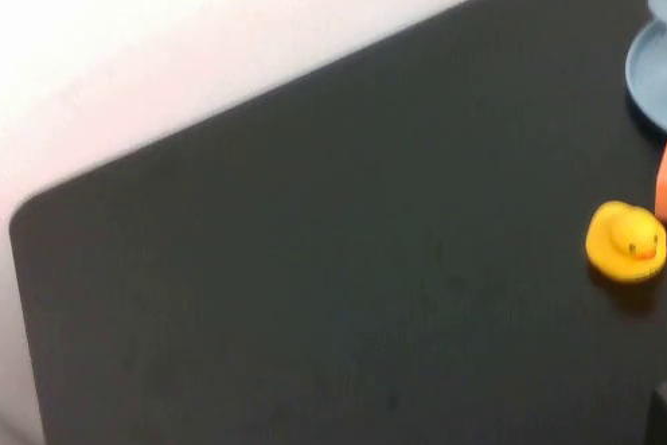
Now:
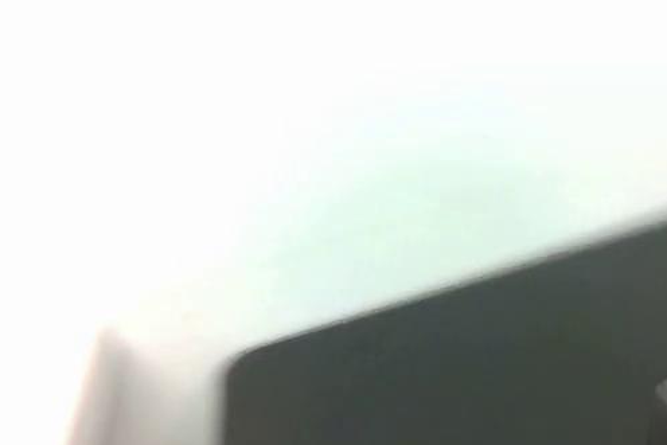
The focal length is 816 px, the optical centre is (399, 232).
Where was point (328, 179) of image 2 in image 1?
[120, 8]
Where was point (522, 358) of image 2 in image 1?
[345, 177]
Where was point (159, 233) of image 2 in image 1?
out of view
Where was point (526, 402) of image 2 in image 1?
[353, 221]
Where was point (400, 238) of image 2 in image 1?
[208, 62]
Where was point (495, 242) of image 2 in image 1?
[307, 56]
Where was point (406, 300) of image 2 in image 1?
[225, 124]
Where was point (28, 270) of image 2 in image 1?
out of view
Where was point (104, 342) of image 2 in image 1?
out of view
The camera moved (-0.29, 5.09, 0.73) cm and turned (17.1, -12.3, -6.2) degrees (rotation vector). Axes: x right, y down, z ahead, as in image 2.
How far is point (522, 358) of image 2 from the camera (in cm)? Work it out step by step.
In image 1: (345, 177)
Lens distortion: small
Corrected for the turn = (345, 177) rotated by (-17.1, 12.3, 6.2) degrees = (516, 429)
Disparity in y = 429 - 358 = 71 px
Pixels from centre = 429 - 232 = 197 px
Depth = (focal length * move down - pixels from centre * move ahead) / disparity = (816 * 5.09 - 197 * 0.73) / 71 = (4153.44 - 143.81) / 71 = 4009.63 / 71 = 56.5 cm
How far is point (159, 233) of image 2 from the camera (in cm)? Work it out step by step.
In image 1: out of view, so can't triangulate
Depth by eye ≈ 61.2 cm
